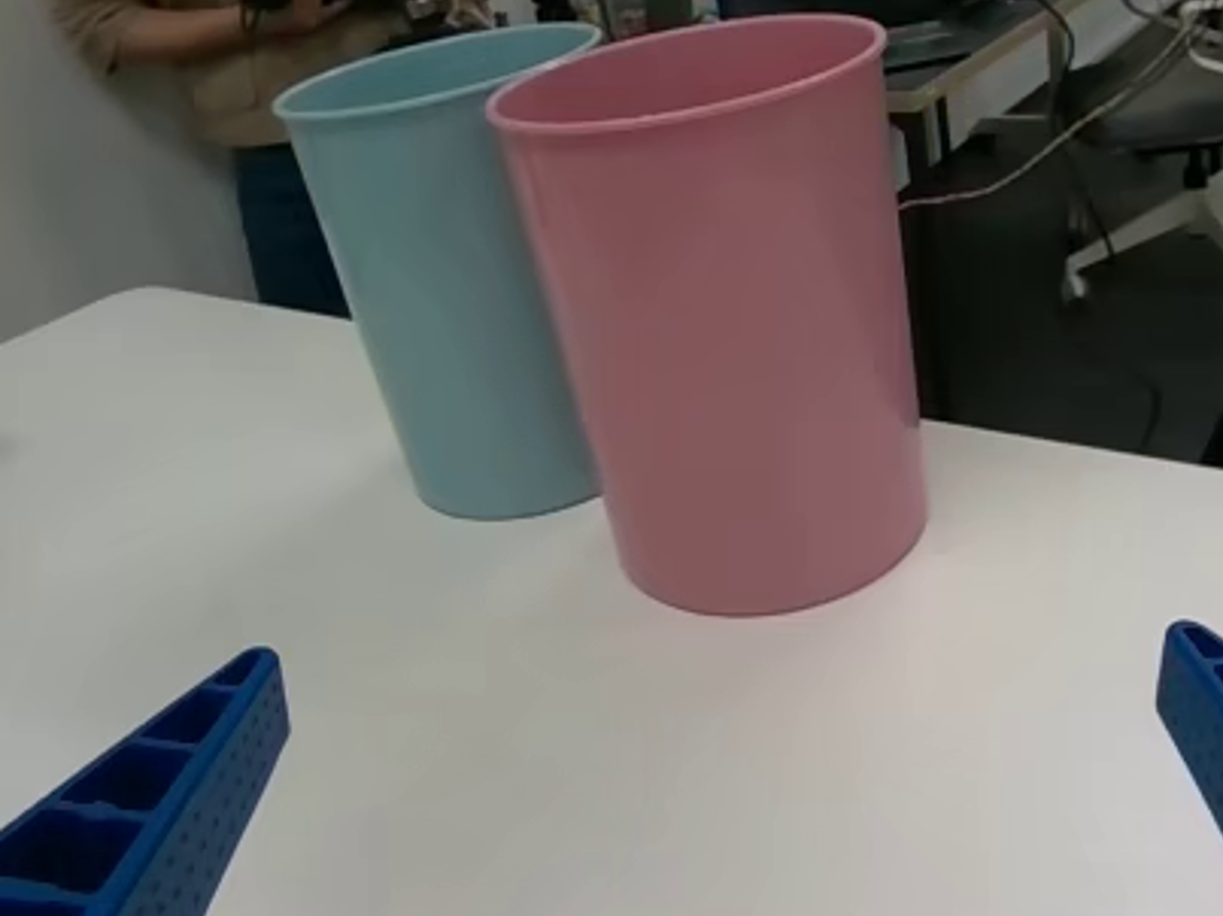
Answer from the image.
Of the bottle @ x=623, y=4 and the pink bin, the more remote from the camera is the bottle.
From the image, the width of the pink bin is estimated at 14.0 cm.
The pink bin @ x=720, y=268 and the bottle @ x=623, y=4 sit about 121.3 cm from each other.
